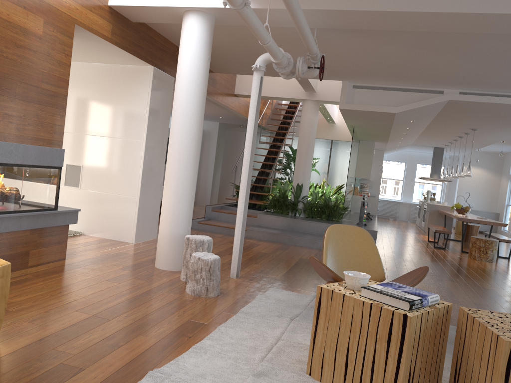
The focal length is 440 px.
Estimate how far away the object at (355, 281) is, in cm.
247.8
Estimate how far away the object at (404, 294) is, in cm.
233.7
